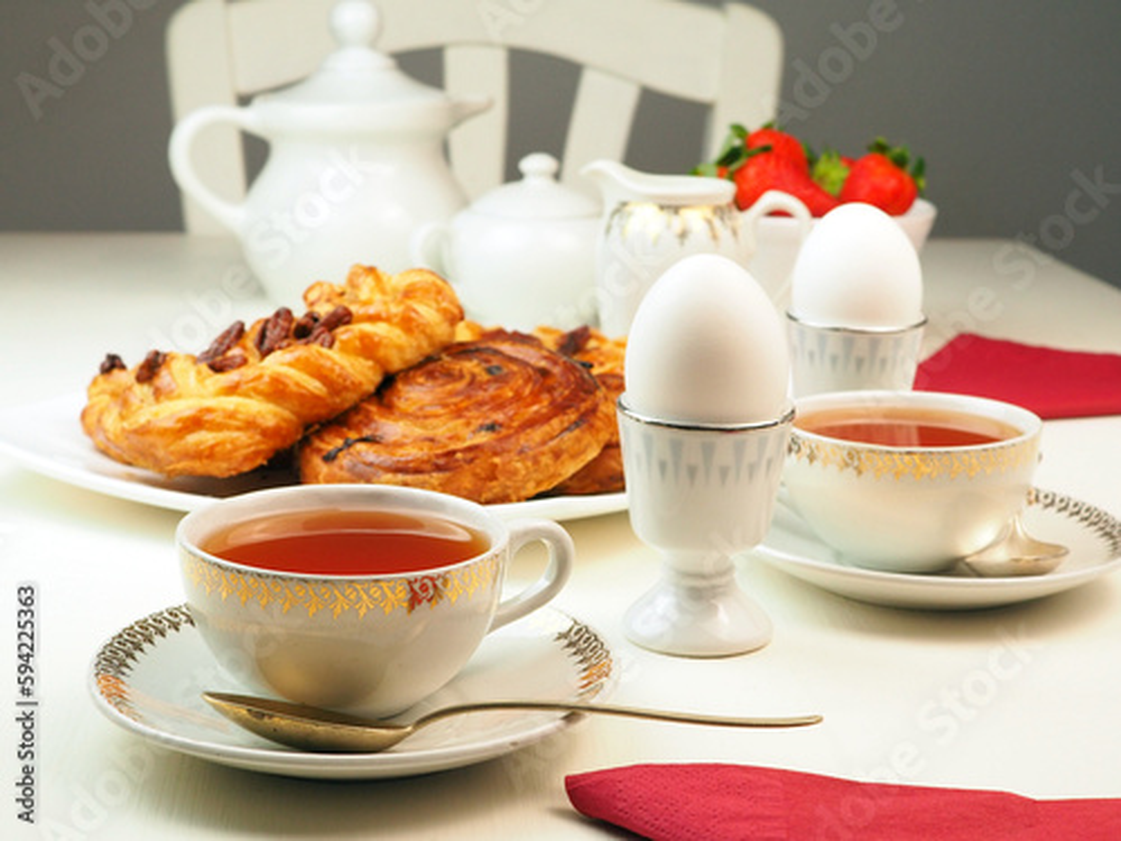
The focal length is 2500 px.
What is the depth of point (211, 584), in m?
0.605
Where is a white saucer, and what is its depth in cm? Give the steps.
Location: (498, 669)
Edges: (95, 700), (606, 696)
Apparent size = √((606 − 95)² + (700 − 696)²) = 511 px
True size ≈ 12.9 cm
Distance = focal length × true size ÷ apparent size = 2500 × 12.9 ÷ 511 = 63.1 cm
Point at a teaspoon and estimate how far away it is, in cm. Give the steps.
Location: (391, 734)
Edges: (220, 712), (817, 716)
Apparent size = √((817 − 220)² + (716 − 712)²) = 597 px
True size ≈ 14.2 cm
Distance = focal length × true size ÷ apparent size = 2500 × 14.2 ÷ 597 = 59.5 cm
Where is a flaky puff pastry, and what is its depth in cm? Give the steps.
Location: (270, 375)
Edges: (99, 447), (458, 299)
Apparent size = √((458 − 99)² + (447 − 299)²) = 388 px
True size ≈ 12.7 cm
Distance = focal length × true size ÷ apparent size = 2500 × 12.7 ÷ 388 = 81.8 cm
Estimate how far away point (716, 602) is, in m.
0.694
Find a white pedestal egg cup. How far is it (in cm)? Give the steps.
Location: (700, 528)
Edges: (696, 655), (702, 424)
Apparent size = √((702 − 696)² + (655 − 424)²) = 231 px
True size ≈ 6.2 cm
Distance = focal length × true size ÷ apparent size = 2500 × 6.2 ÷ 231 = 67.1 cm
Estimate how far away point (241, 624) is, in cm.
60.2
